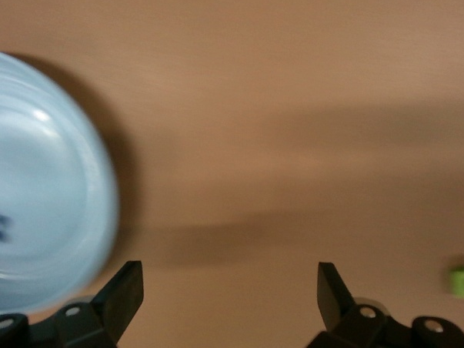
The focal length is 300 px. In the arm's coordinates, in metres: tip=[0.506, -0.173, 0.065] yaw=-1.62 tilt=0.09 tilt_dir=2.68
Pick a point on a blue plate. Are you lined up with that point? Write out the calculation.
Blue plate: at (58, 197)
Spot straight below the gripper: (239, 229)
Gap right in the image: about -0.140 m
Gap up in the image: about 0.029 m
Image right, in the arm's axes = (cos(yaw), sin(yaw)) = (cos(-1.62), sin(-1.62)) = (-0.049, -0.999)
Image up, in the arm's axes = (-sin(yaw), cos(yaw)) = (0.999, -0.049)
Move = gap right * image right + gap up * image up = -0.140 * (-0.049, -0.999) + 0.029 * (0.999, -0.049) = (0.036, 0.138) m
Target = tip + move = (0.506, -0.173) + (0.036, 0.138) = (0.542, -0.035) m
Length of the move = sqrt(0.036^2 + 0.138^2) = 0.143 m
Lined up (within 0.02 m)? 0.143 >= 0.02, so no
